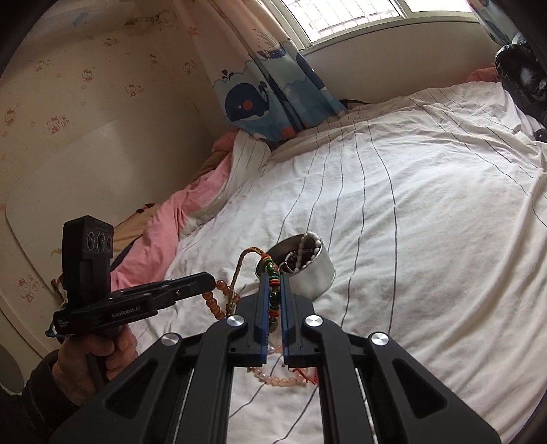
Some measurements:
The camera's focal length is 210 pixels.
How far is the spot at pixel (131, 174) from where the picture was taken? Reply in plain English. That's 83.5 centimeters.
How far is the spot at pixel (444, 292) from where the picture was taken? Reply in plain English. That's 14.4 centimeters.
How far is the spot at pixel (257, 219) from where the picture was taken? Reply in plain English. That's 48.8 centimeters.
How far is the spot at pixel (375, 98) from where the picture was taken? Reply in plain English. That's 78.9 centimeters.
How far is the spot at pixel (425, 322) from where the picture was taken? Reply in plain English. That's 14.0 centimeters.
